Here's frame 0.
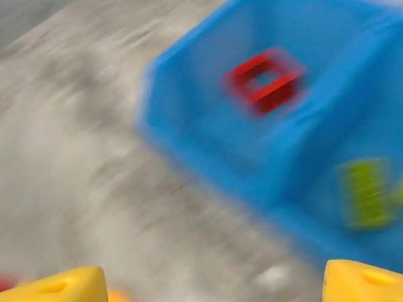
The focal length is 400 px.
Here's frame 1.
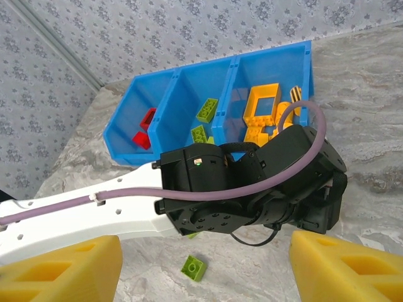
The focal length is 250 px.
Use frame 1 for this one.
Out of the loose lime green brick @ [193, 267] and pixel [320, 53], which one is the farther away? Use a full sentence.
Of the two, the loose lime green brick @ [193, 267] and pixel [320, 53], the farther is pixel [320, 53].
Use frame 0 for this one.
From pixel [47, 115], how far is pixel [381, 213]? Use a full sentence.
The actual distance between pixel [47, 115] and pixel [381, 213] is close to 40.7 centimetres.
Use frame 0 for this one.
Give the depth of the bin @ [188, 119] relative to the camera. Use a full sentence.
Looking through the camera, the bin @ [188, 119] is about 45.3 centimetres away.
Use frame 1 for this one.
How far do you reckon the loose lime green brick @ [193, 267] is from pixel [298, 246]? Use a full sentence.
The actual distance between the loose lime green brick @ [193, 267] and pixel [298, 246] is close to 38.1 centimetres.
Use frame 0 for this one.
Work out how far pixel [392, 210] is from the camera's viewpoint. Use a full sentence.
The z-distance from the camera to pixel [392, 210] is 37.6 centimetres.
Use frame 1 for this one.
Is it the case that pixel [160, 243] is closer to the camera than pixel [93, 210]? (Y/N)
N.
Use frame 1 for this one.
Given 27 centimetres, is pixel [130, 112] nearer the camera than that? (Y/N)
N.
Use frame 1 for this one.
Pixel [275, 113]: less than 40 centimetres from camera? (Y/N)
N.
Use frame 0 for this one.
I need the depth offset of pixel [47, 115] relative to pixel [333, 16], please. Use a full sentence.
The difference in camera distance, pixel [47, 115] minus pixel [333, 16], is 9.2 centimetres.
